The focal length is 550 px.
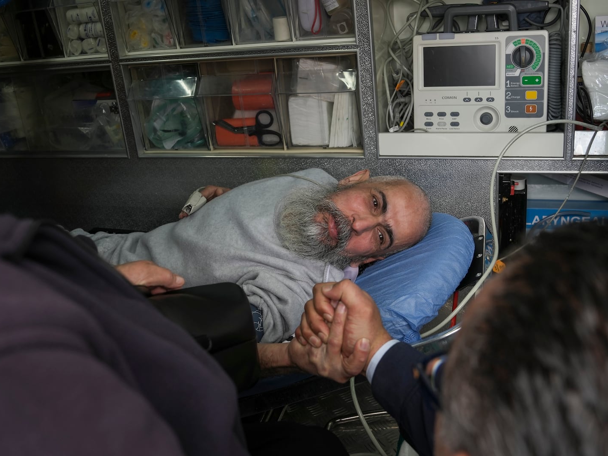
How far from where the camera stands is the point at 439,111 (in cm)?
189

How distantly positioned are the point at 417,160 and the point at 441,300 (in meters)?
0.58

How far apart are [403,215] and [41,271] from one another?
1410 mm

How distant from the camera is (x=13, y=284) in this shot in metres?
0.47

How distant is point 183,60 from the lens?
2.15 metres

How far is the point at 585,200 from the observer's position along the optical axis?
207 centimetres

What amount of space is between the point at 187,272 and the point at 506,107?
118 centimetres

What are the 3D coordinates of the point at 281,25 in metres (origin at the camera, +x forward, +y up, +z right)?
(1.98, 0.73, -0.08)

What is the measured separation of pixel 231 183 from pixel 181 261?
589 mm

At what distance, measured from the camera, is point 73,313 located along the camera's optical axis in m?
0.47

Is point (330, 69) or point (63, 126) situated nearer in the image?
point (330, 69)

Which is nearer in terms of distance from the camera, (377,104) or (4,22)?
(377,104)

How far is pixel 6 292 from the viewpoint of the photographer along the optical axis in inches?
18.0

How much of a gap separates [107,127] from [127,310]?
6.92 feet

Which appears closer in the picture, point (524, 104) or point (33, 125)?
point (524, 104)

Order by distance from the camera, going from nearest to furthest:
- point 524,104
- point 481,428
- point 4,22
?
point 481,428 → point 524,104 → point 4,22

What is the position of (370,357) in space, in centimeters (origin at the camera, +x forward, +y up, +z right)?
(107, -25, 13)

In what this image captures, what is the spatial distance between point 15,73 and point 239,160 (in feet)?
3.95

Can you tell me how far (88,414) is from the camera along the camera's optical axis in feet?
1.46

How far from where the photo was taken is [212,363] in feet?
2.01

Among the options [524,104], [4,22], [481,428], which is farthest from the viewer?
[4,22]

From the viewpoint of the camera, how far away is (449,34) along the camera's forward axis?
1.80m

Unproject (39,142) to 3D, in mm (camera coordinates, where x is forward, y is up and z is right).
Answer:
(2661, 414, -1274)
